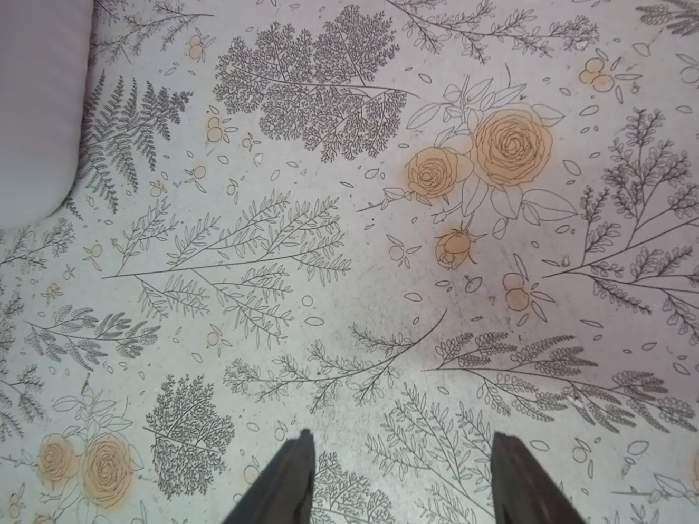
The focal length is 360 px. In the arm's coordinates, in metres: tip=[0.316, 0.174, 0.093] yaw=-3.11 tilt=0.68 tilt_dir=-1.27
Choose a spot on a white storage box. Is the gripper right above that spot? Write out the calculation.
White storage box: pixel (2, 177)
Spot straight below the gripper: (434, 404)
Gap right in the picture ≈ -0.243 m
Gap up in the picture ≈ 0.111 m
Picture right, in the arm's axes = (cos(yaw), sin(yaw)) = (cos(-3.11), sin(-3.11)) = (-1.000, -0.032)
Picture up, in the arm's axes = (-sin(yaw), cos(yaw)) = (0.032, -1.000)
Move = gap right * picture right + gap up * picture up = -0.243 * (-1.000, -0.032) + 0.111 * (0.032, -1.000) = (0.247, -0.103) m
Goal = tip + move = (0.316, 0.174) + (0.247, -0.103) = (0.563, 0.071) m
Distance to move = sqrt(0.247^2 + (-0.103)^2) = 0.268 m
Lined up (within 0.02 m)? 0.268 >= 0.02, so no
